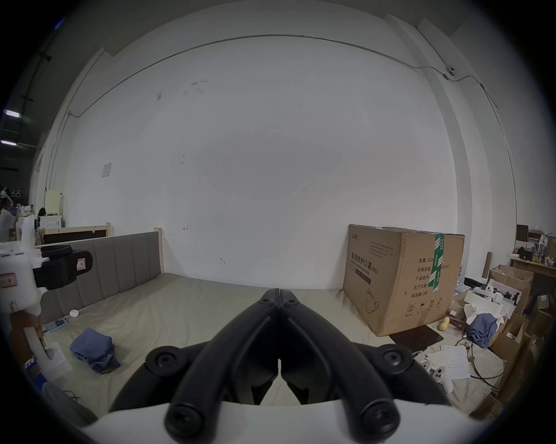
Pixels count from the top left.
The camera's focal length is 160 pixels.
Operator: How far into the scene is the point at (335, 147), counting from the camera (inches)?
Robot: 44.3
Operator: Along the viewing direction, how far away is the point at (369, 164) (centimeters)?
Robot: 111.0
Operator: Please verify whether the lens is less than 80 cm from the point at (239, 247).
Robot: no
